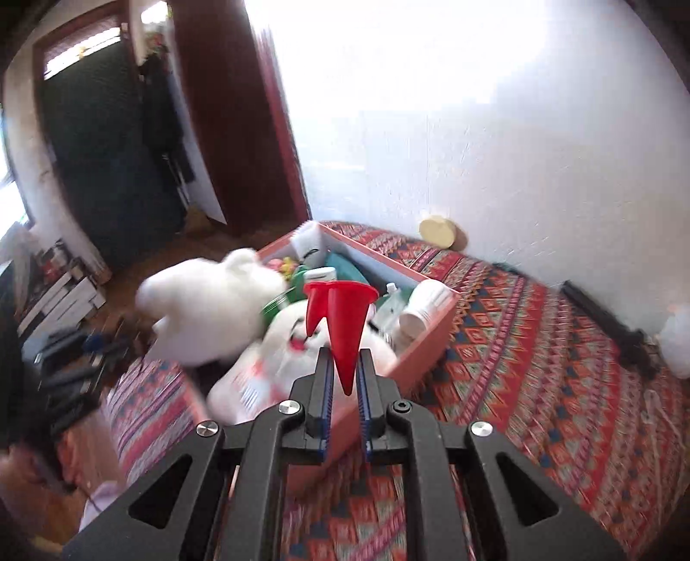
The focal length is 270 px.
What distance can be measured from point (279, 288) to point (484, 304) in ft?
1.114

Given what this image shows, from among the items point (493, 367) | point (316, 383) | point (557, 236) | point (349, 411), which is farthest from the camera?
point (557, 236)

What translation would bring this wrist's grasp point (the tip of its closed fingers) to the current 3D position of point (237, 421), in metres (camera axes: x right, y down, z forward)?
(-0.100, 0.096, 0.089)

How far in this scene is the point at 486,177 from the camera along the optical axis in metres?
0.437

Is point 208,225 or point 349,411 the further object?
point 208,225

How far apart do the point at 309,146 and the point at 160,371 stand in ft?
2.347

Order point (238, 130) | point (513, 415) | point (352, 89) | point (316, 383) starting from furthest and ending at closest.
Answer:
1. point (238, 130)
2. point (352, 89)
3. point (513, 415)
4. point (316, 383)

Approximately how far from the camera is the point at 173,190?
1722mm

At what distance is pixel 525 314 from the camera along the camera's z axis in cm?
37.6

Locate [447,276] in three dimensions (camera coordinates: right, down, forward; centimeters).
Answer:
(20.5, -1.7, 47.7)

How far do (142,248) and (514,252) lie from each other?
2345mm

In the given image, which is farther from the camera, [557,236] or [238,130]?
[238,130]

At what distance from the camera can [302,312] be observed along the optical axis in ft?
0.867

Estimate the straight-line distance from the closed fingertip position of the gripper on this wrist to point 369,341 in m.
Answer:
0.120

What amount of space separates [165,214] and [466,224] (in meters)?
2.142

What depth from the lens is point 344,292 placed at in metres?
0.125

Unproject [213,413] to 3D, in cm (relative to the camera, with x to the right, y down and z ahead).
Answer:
(-13.5, 13.6, 23.5)

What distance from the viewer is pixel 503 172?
1.326ft

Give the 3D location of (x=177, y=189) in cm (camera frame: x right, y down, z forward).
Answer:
(-130.7, -77.2, 174.6)

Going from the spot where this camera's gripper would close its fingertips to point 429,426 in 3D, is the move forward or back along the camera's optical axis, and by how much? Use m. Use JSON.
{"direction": "back", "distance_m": 0.061}

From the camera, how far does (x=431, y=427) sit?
0.221 feet

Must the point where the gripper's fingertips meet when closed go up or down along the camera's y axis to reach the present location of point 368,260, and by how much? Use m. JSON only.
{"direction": "up", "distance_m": 0.072}

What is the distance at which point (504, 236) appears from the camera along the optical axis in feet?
1.581

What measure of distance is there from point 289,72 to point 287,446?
33.15 inches

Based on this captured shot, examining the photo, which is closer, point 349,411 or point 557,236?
point 349,411

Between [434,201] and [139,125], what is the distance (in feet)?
6.483

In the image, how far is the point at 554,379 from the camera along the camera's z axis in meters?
0.279
